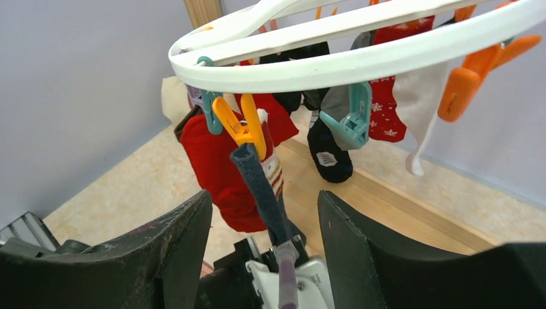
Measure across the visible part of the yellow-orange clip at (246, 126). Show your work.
Physical span: about 2.5 cm
Endpoints: (228, 132), (260, 122)
Span in the image = sqrt((260 - 228)^2 + (132 - 122)^2) = 34 px
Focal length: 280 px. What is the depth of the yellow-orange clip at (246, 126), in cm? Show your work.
Depth = focal length * physical span / span in the image = 280 * 2.5 / 34 = 20.6 cm
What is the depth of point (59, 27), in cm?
57.3
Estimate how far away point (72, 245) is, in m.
0.22
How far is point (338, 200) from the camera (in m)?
0.12
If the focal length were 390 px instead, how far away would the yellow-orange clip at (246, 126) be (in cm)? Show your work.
Depth = focal length * physical span / span in the image = 390 * 2.5 / 34 = 28.7 cm
